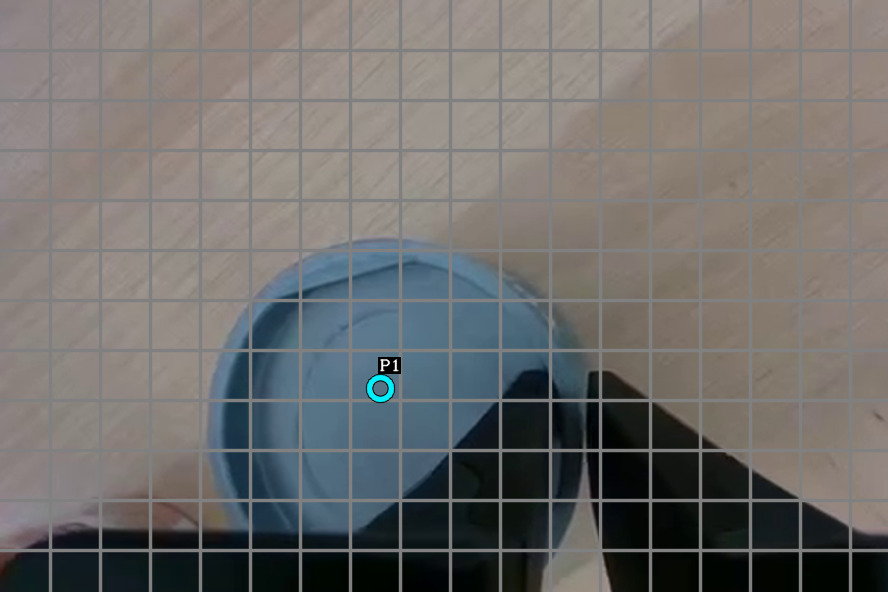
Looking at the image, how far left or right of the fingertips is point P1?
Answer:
3.1 cm to the left
